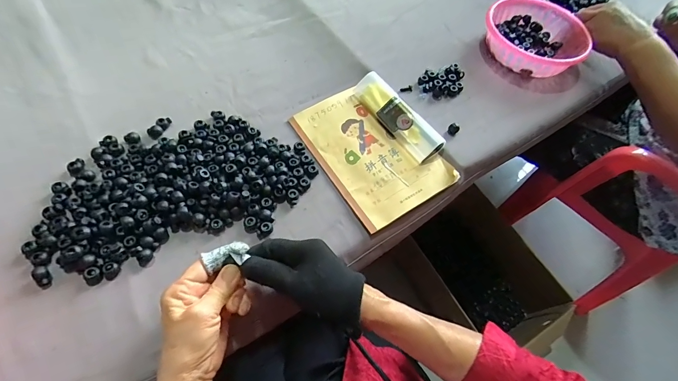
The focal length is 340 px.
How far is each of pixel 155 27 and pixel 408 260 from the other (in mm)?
700

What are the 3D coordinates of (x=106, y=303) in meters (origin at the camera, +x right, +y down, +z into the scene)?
(-0.233, 0.113, 0.353)

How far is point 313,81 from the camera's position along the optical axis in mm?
533

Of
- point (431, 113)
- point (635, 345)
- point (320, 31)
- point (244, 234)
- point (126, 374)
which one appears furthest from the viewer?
point (635, 345)

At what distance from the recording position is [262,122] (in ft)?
1.596

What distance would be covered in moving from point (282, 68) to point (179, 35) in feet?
0.620

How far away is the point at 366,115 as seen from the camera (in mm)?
492

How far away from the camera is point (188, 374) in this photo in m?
0.286

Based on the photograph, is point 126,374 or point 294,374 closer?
point 126,374

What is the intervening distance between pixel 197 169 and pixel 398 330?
300 mm

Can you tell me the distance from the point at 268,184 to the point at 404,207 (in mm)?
172

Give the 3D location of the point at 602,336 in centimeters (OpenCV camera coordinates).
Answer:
(85.9, 47.4, 108.9)

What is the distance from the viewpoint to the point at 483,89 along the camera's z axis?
0.526m

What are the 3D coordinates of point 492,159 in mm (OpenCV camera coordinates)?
(216, -44, 468)

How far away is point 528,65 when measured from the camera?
53.3cm

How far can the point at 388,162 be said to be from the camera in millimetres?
455

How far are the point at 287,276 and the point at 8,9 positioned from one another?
684 mm

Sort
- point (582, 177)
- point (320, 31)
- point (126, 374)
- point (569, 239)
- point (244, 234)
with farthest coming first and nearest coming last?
point (569, 239) > point (582, 177) > point (320, 31) > point (244, 234) > point (126, 374)

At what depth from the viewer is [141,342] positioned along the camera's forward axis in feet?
1.115

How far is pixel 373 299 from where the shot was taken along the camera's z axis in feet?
1.061

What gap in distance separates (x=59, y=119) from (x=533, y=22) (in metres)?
0.777

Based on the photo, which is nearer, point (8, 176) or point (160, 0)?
point (8, 176)
